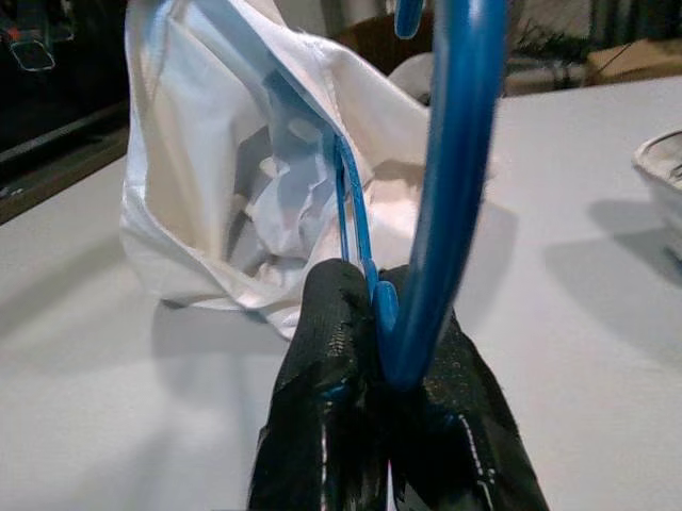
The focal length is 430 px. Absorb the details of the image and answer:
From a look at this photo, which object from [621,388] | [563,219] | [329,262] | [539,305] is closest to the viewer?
[329,262]

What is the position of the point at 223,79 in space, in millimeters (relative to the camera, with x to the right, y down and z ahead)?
(-70, -103, 258)

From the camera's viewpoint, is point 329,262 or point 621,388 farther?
point 621,388

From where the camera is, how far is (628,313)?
0.213 meters

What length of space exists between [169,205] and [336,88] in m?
0.134

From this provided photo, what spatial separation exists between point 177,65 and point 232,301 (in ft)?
0.496

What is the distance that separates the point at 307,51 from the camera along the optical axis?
0.227m

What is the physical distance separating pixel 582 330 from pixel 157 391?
22.1 cm

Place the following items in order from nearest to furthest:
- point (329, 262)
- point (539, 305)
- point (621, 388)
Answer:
1. point (329, 262)
2. point (621, 388)
3. point (539, 305)

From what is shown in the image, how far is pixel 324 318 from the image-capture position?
0.223ft

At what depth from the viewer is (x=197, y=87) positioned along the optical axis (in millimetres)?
261

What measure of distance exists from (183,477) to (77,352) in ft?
0.438

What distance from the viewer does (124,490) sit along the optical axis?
18.2cm

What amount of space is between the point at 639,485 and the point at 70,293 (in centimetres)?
36.6

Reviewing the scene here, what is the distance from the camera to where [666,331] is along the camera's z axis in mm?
199

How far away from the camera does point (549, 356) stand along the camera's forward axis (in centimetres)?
20.0

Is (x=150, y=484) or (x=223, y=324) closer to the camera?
(x=150, y=484)

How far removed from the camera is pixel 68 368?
0.839 feet

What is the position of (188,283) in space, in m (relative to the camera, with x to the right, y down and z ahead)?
(-0.105, 0.024, 0.297)

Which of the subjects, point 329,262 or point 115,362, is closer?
point 329,262

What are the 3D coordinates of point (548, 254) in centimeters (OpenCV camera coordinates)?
(12.9, 0.3, 26.3)

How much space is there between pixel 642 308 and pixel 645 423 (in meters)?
0.070

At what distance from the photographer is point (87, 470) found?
19.4cm
